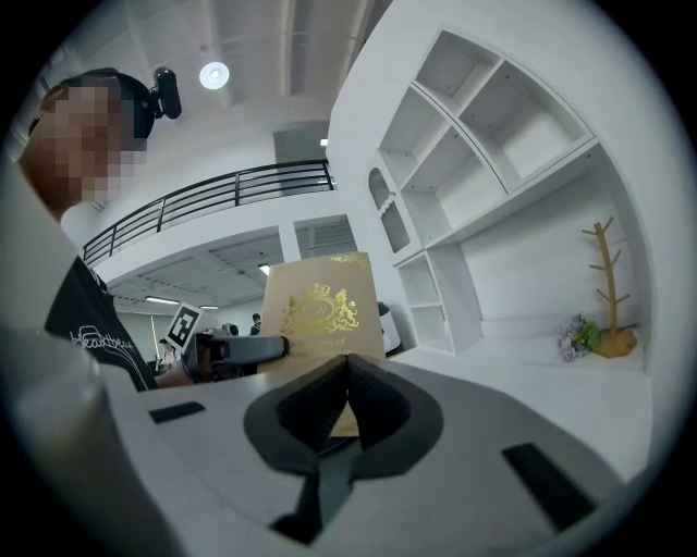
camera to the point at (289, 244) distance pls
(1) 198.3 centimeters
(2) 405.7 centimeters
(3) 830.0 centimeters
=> 1
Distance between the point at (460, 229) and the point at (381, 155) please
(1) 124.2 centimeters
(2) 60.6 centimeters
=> 2
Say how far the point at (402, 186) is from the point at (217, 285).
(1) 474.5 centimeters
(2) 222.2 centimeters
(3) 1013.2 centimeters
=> 1
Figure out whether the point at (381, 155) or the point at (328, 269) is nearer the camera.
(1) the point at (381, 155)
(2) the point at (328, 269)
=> 2
